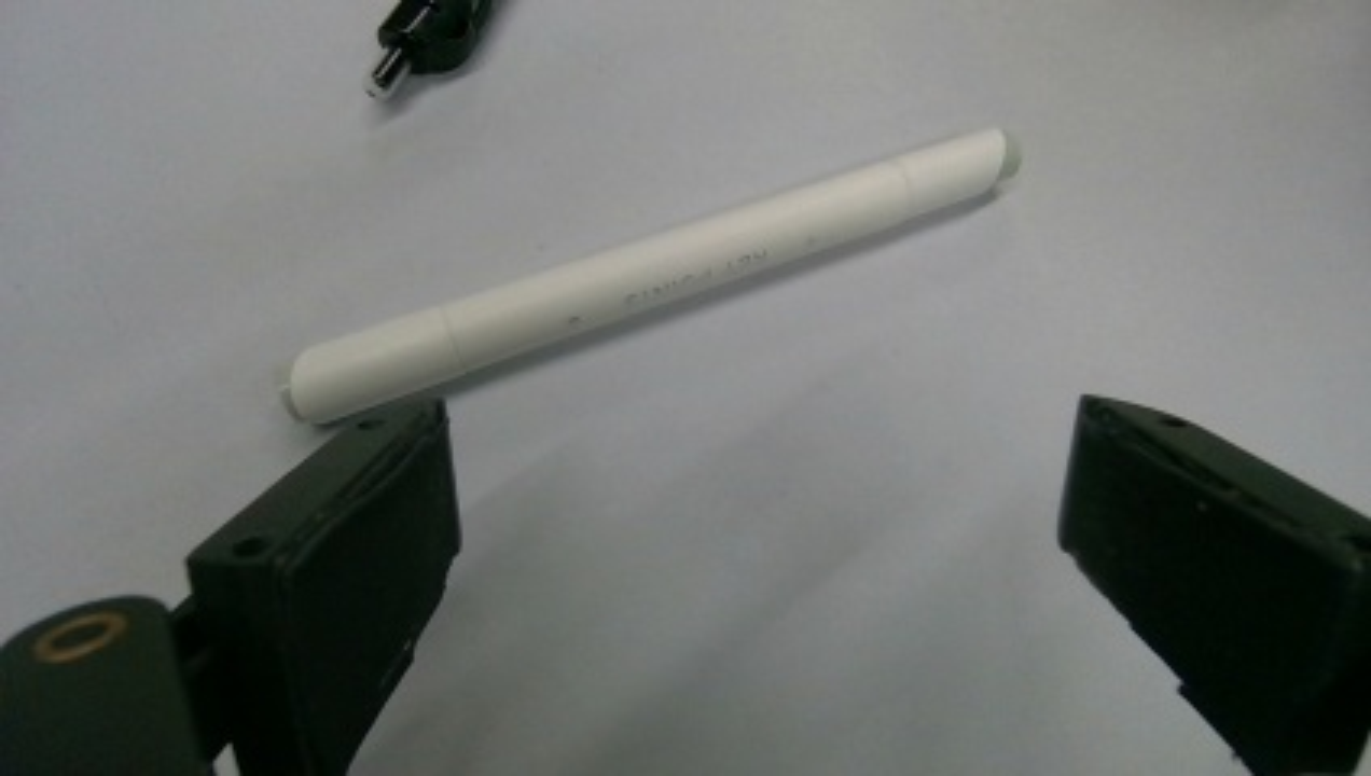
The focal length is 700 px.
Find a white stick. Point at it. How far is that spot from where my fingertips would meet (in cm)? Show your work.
Where the fingertips would meet: at (746, 434), depth ≈ 11.4 cm
White stick: at (415, 350), depth ≈ 12.1 cm
Ahead = object depth − fingertip depth = 12.1 − 11.4 = 0.7 cm
Right of the fingertips ≈ -5.7 cm
Down from the fingertips ≈ -1.4 cm
Straight-line distance = √(ahead² + right² + down²) = √(0.7² + (-5.7)² + (-1.4)²) = 5.9 cm
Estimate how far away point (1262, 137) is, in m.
0.168
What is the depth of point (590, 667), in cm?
11.4
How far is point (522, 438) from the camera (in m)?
0.125
